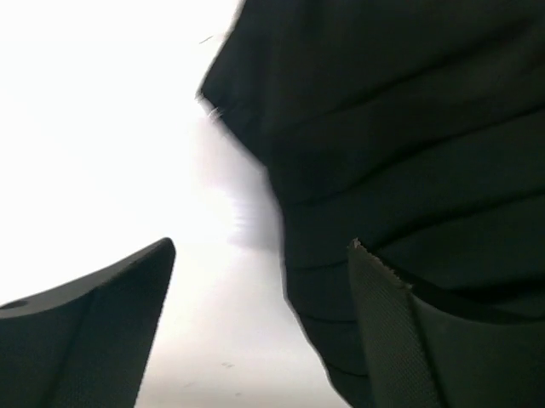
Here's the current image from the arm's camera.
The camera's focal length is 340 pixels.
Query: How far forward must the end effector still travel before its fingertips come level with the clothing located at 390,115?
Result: approximately 82 millimetres
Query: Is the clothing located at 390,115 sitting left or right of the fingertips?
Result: right
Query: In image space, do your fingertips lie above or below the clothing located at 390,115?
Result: below
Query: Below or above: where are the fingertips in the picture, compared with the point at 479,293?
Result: above
